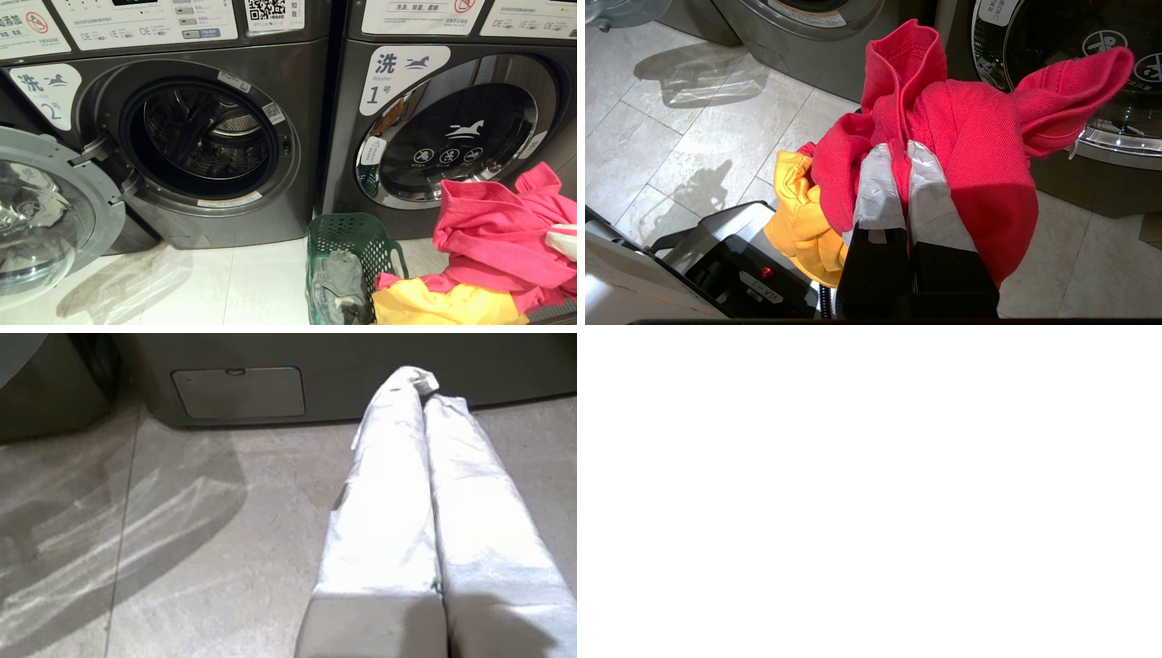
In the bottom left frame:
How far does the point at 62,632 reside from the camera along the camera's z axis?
0.83 meters

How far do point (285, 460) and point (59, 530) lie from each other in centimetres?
30.8

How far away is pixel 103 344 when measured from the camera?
2.942ft

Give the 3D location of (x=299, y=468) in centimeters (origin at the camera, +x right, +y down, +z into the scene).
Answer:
(1.8, -3.9, 90.0)

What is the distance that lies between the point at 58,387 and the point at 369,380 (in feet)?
1.31

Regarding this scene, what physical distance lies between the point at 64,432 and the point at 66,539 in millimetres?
157

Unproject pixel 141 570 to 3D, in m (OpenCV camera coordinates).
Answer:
(-0.182, 0.091, 0.859)

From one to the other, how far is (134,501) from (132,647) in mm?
194

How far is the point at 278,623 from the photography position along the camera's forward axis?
80.9cm

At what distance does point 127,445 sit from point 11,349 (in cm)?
37.0

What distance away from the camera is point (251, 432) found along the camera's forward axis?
3.056 ft

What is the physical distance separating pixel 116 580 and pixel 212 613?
0.13 m

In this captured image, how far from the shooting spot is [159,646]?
814 millimetres

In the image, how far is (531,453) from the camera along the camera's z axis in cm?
87.3

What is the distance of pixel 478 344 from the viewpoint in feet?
2.53

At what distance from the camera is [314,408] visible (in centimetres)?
87.8

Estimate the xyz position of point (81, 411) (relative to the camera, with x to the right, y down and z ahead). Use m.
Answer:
(-0.278, -0.118, 0.916)

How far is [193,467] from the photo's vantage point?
3.003 feet
